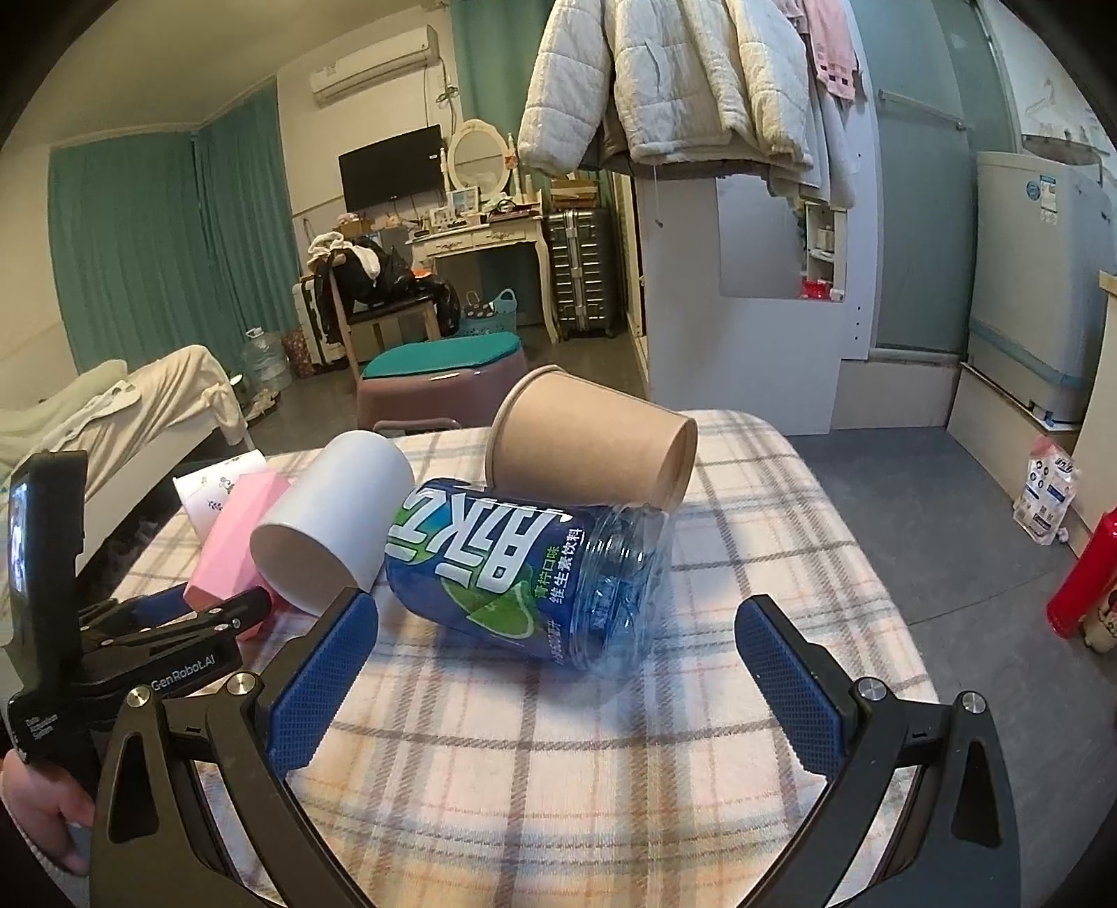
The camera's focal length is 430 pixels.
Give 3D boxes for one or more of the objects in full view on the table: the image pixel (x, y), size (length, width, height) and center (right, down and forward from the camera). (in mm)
blue plastic bottle: [579, 588], [106, 45, 68], [-14, 56, 165] mm

